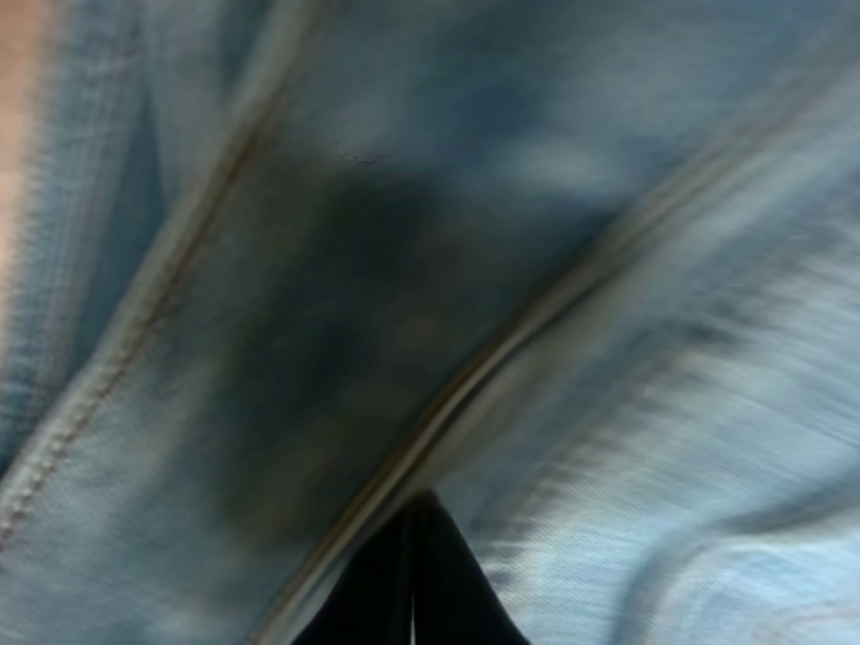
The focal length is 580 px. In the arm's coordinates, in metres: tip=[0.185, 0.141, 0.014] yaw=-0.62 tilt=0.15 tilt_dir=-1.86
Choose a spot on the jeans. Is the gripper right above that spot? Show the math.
Jeans: at (533, 257)
Where the gripper would land: (407, 438)
Error right in the picture ≈ 0.021 m
Error up in the picture ≈ 0.037 m
Picture right, in the arm's axes = (cos(yaw), sin(yaw)) = (cos(-0.62), sin(-0.62)) = (0.814, -0.581)
Picture up, in the arm's axes = (-sin(yaw), cos(yaw)) = (0.581, 0.814)
Move = error right × picture right + error up × picture up = 0.021 × (0.814, -0.581) + 0.037 × (0.581, 0.814) = (0.039, 0.018) m
Goal = tip + move = (0.185, 0.141) + (0.039, 0.018) = (0.224, 0.159) m
Length of the move = √(0.039² + 0.018²) = 0.043 m
Lined up (within 0.02 m)? 0.043 ≥ 0.02, so no
